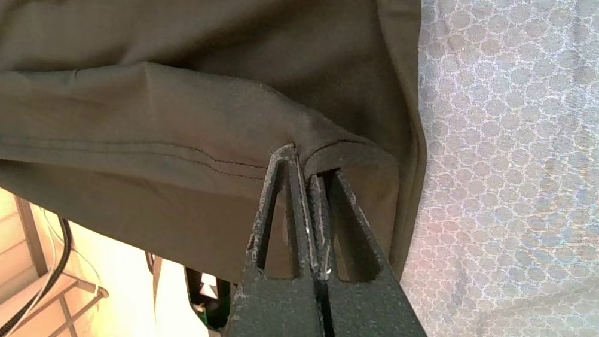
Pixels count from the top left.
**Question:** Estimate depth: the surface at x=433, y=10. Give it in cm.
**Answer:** The depth is 16.2 centimeters.

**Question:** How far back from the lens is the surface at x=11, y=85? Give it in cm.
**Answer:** Around 23.0 centimeters.

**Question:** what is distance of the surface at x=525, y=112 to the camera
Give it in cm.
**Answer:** It's 16.3 centimeters away.

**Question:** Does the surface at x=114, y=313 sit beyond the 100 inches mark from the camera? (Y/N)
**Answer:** N

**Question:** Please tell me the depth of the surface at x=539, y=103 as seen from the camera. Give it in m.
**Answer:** The surface at x=539, y=103 sits about 0.160 meters away.

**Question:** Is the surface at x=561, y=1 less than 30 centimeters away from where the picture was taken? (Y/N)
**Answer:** Y

